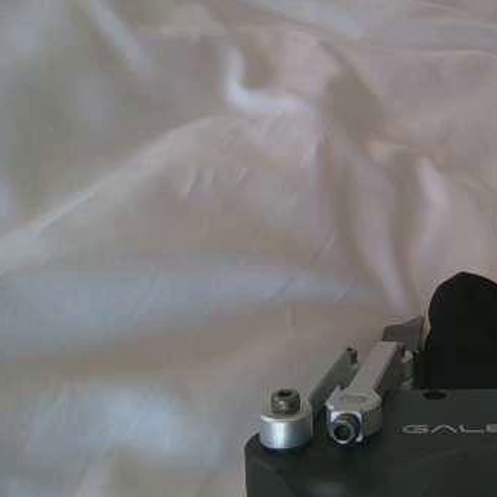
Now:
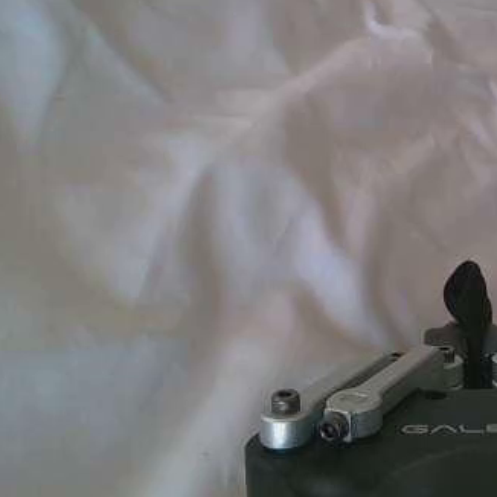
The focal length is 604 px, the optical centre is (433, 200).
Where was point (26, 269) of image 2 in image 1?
out of view
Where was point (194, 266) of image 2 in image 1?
out of view
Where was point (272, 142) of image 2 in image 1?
out of view
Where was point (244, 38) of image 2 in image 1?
out of view
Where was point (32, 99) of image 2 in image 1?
out of view
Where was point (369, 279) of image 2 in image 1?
out of view
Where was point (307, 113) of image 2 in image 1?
out of view
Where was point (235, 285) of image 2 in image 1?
out of view
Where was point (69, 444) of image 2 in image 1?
out of view
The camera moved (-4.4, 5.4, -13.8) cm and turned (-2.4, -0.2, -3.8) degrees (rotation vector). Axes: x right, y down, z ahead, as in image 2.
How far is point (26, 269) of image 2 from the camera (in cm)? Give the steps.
Same point in image 1: out of view, so can't triangulate
Depth ≈ 16.3 cm
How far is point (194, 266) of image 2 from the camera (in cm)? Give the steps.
Same point in image 1: out of view, so can't triangulate
Depth ≈ 19.5 cm
